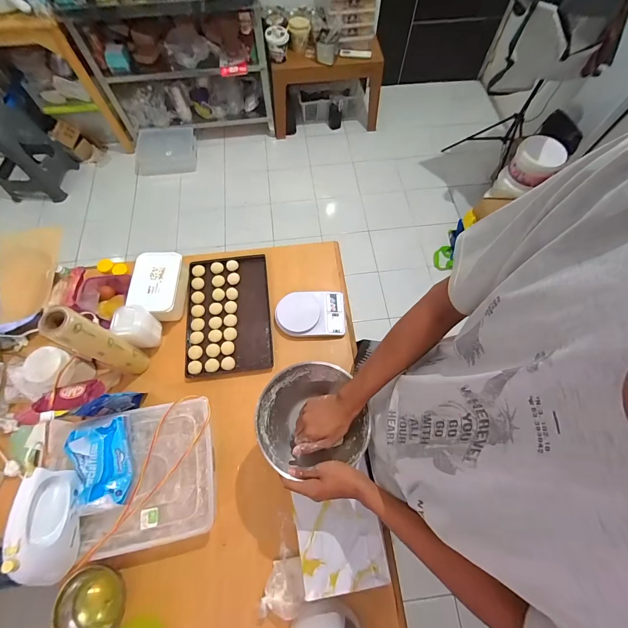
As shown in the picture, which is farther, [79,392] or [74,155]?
[74,155]

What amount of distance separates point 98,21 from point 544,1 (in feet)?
7.133

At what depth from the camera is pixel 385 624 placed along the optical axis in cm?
66.3

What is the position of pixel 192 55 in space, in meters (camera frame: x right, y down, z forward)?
(-0.749, -1.596, 1.913)

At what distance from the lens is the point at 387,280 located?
6.016ft

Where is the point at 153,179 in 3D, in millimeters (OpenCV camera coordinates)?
(-1119, -941, 2161)

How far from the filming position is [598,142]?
1259 mm

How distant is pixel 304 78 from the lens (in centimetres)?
197.9

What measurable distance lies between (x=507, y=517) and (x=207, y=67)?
2.560m

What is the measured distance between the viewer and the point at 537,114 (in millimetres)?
1690

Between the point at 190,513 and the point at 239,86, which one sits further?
the point at 239,86

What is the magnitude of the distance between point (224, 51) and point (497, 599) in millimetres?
2550

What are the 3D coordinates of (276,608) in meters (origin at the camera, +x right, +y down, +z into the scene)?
(-0.073, 0.585, 0.613)

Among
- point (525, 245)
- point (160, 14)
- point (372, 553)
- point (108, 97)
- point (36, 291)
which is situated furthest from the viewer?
point (108, 97)

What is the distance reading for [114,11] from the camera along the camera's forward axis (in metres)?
1.684

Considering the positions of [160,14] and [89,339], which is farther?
[160,14]

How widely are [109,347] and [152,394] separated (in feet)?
0.586

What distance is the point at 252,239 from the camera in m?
1.946

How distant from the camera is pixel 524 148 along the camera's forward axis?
5.004 feet

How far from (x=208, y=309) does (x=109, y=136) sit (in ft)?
7.150

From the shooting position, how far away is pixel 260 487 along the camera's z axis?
76.6cm

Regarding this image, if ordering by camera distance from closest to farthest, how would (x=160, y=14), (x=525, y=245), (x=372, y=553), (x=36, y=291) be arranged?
(x=525, y=245), (x=372, y=553), (x=36, y=291), (x=160, y=14)

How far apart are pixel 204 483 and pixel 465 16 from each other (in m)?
2.901
